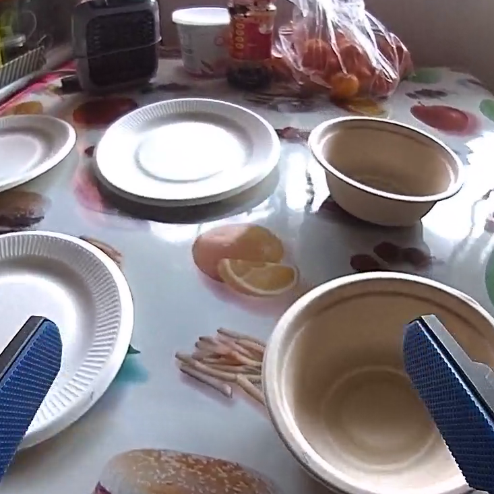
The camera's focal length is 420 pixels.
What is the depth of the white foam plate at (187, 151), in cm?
39.7
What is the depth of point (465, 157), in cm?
41.3
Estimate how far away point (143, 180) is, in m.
0.363
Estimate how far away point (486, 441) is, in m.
0.061
